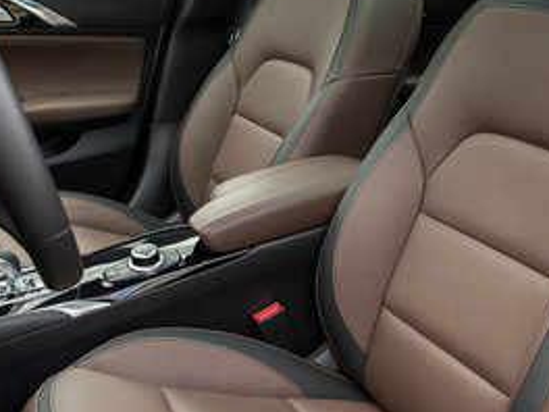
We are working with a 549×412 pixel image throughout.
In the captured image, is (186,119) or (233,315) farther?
(186,119)

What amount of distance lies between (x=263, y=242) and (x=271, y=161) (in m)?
0.52

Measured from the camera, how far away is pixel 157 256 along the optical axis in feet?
5.52

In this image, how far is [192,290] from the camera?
5.60 feet

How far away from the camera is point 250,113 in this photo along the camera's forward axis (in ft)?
7.93

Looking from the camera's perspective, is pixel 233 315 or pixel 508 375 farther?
pixel 233 315

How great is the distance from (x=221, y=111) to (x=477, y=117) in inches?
43.5

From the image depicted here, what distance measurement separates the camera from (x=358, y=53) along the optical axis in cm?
218

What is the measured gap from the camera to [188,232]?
70.6 inches

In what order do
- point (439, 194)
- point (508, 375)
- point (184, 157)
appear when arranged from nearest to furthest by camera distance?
point (508, 375), point (439, 194), point (184, 157)

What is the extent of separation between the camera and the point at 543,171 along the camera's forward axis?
135 centimetres

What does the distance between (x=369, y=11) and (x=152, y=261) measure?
0.87 m

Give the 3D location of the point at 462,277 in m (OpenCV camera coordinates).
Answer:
(0.28, 0.11, 1.42)

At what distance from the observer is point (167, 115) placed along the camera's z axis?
9.17 ft

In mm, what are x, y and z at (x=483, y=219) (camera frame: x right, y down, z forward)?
(311, 20, 1418)

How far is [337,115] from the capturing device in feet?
7.08

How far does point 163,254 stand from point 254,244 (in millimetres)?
164

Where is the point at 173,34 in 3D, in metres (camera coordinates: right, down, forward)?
(-0.29, -0.50, 2.79)

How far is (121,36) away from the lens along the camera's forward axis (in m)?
2.74

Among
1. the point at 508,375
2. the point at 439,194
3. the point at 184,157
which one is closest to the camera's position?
the point at 508,375

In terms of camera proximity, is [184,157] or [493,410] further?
[184,157]

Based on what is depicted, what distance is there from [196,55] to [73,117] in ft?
1.33

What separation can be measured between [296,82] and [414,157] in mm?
797
